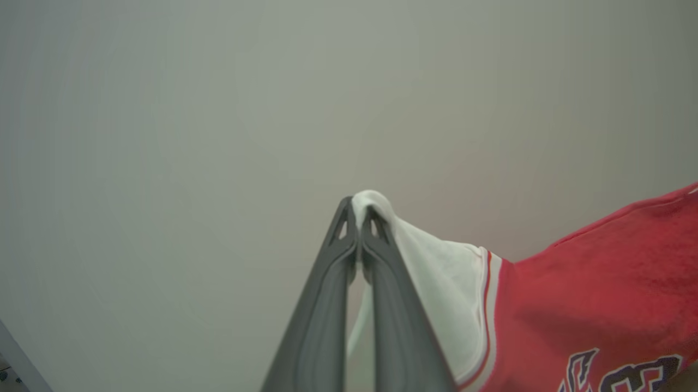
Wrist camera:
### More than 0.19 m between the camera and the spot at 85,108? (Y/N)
Y

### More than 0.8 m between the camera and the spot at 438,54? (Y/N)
N

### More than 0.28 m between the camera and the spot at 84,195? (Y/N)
Y

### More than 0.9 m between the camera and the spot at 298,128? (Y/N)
N

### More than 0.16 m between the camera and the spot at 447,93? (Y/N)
Y

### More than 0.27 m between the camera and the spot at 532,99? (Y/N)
Y

